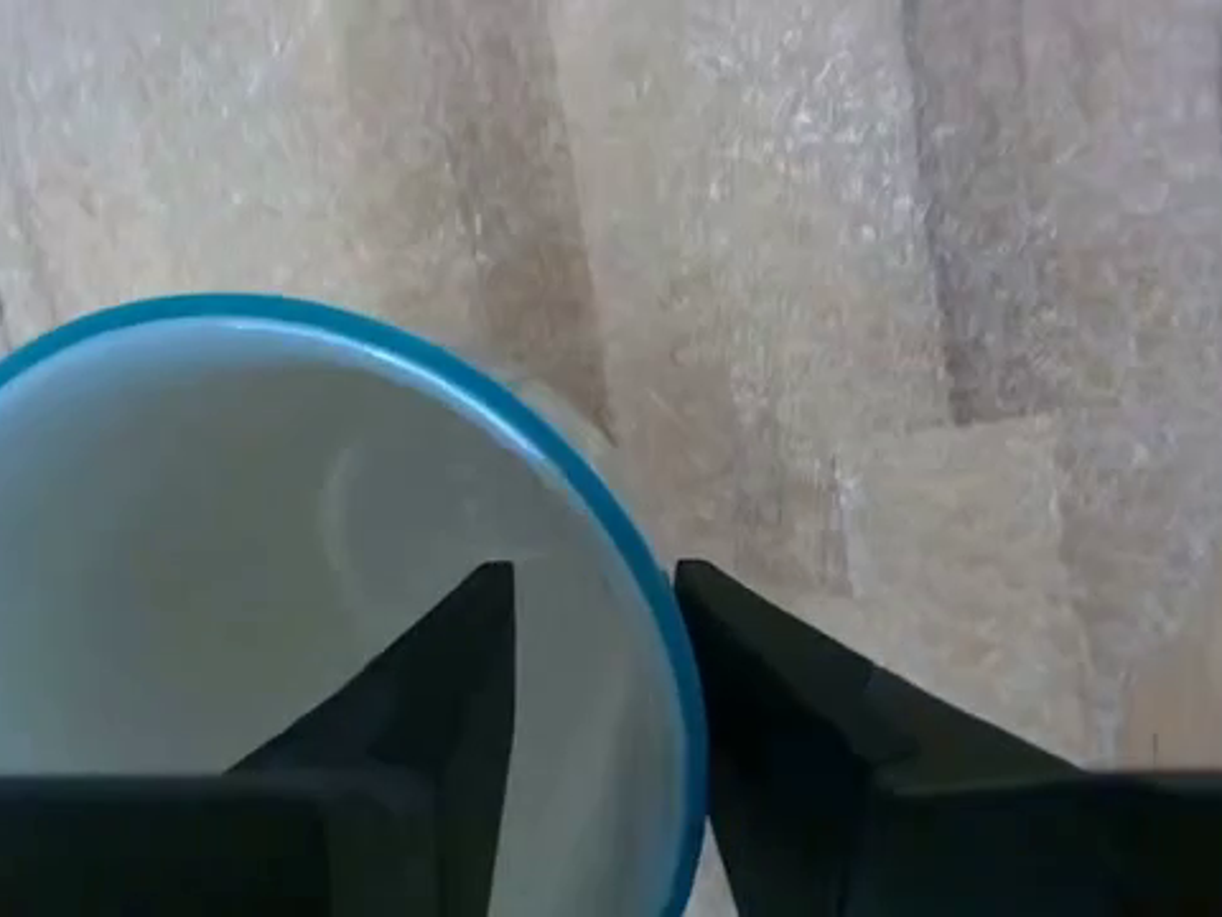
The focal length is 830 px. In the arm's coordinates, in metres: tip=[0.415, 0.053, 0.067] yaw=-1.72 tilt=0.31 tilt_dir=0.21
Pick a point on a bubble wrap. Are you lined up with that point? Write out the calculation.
Bubble wrap: at (897, 245)
Going straight down, the gripper lands at: (613, 525)
Gap right in the picture ≈ 0.058 m
Gap up in the picture ≈ 0.058 m
Picture right, in the arm's axes = (cos(yaw), sin(yaw)) = (cos(-1.72), sin(-1.72)) = (-0.149, -0.989)
Picture up, in the arm's axes = (-sin(yaw), cos(yaw)) = (0.989, -0.149)
Move = gap right × picture right + gap up × picture up = 0.058 × (-0.149, -0.989) + 0.058 × (0.989, -0.149) = (0.049, -0.066) m
Target = tip + move = (0.415, 0.053) + (0.049, -0.066) = (0.464, -0.013) m
Distance to move = √(0.049² + (-0.066)²) = 0.082 m
Lined up (within 0.02 m)? 0.082 ≥ 0.02, so no
